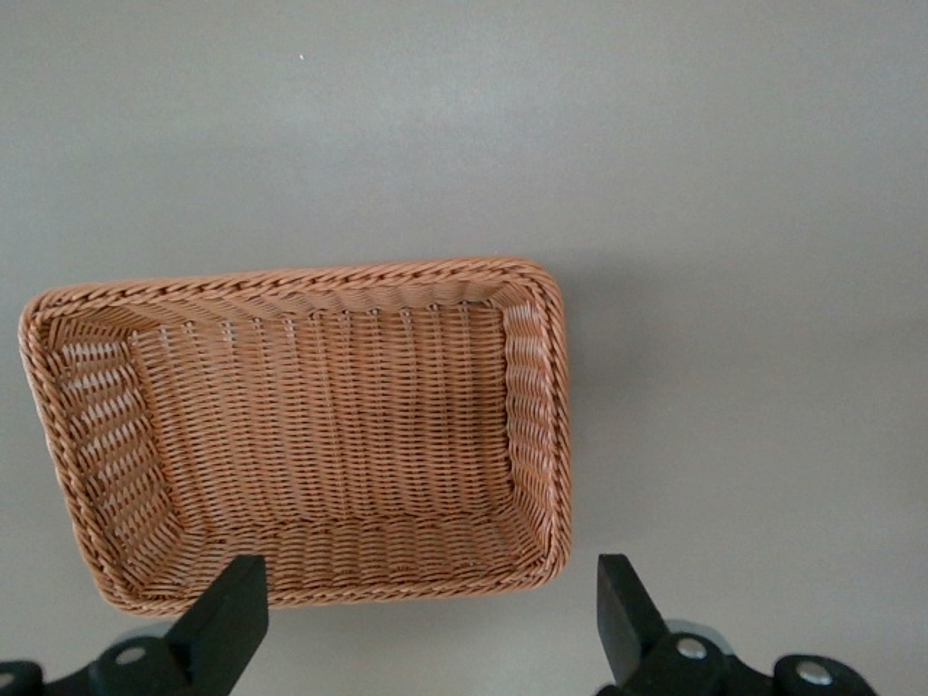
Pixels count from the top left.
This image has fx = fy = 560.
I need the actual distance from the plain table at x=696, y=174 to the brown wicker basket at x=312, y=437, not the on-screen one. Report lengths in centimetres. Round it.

34 centimetres or so.

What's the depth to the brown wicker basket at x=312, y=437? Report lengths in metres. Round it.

The brown wicker basket at x=312, y=437 sits about 0.43 metres away.

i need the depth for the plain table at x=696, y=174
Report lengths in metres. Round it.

It's about 0.39 metres away.

